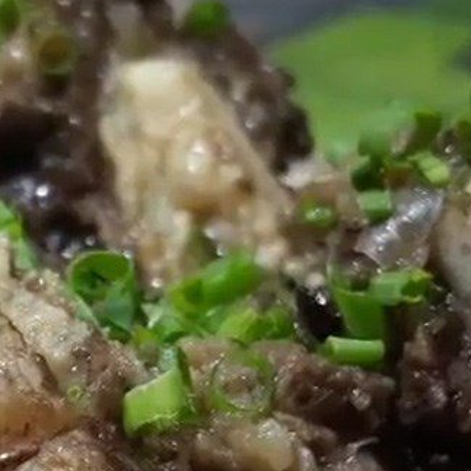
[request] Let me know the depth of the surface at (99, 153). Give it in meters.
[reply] 0.388m from the camera.
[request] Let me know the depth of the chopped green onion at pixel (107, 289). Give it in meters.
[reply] 0.345m from the camera.
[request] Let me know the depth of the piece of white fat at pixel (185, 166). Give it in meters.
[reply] 0.373m from the camera.
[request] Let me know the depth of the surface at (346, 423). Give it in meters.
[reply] 0.324m from the camera.
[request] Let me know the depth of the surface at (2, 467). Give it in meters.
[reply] 0.286m from the camera.
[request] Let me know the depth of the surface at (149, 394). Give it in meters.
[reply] 0.299m from the camera.
